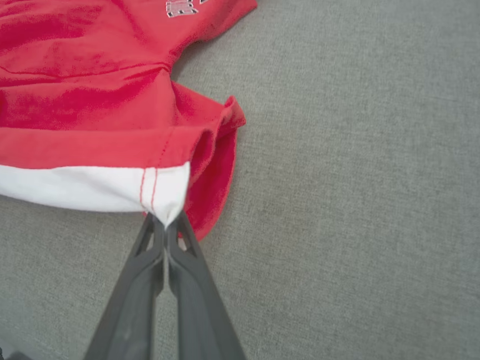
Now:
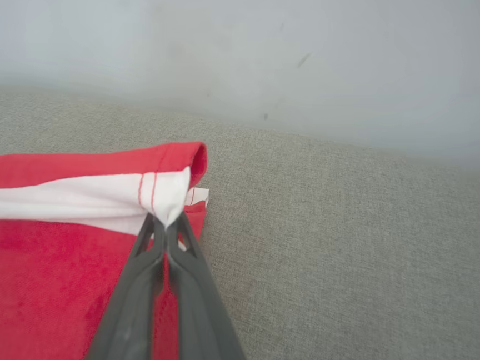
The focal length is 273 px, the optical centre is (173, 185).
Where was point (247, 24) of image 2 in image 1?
out of view
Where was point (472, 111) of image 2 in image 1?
out of view
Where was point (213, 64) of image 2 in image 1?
out of view
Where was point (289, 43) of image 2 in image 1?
out of view
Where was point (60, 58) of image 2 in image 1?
out of view
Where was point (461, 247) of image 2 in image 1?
out of view
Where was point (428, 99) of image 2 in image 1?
out of view
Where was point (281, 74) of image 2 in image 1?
out of view
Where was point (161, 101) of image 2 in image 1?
out of view
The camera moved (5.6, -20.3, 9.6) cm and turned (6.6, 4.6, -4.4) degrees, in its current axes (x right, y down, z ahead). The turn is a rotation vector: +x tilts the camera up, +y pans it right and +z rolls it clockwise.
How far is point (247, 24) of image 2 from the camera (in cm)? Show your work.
Same point in image 1: out of view, so can't triangulate
Depth ≈ 30.4 cm
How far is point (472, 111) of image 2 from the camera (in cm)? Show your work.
Same point in image 1: out of view, so can't triangulate
Depth ≈ 27.2 cm
